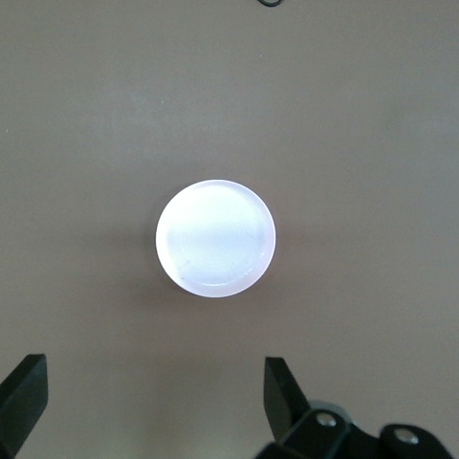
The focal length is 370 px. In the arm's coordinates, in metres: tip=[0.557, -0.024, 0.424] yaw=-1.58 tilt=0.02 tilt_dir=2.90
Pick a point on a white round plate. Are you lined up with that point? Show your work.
White round plate: at (215, 234)
Going straight down, the gripper lands at: (174, 232)
Error right in the picture ≈ 0.065 m
Error up in the picture ≈ -0.004 m
Picture right, in the arm's axes = (cos(yaw), sin(yaw)) = (cos(-1.58), sin(-1.58)) = (-0.009, -1.000)
Picture up, in the arm's axes = (-sin(yaw), cos(yaw)) = (1.000, -0.009)
Move = error right · picture right + error up · picture up = 0.065 · (-0.009, -1.000) + (-0.004) · (1.000, -0.009) = (-0.005, -0.065) m
New position = tip + move = (0.557, -0.024) + (-0.005, -0.065) = (0.552, -0.089) m
Distance to move = √((-0.005)² + (-0.065)²) = 0.065 m
Lined up (within 0.02 m)? 0.065 ≥ 0.02, so no
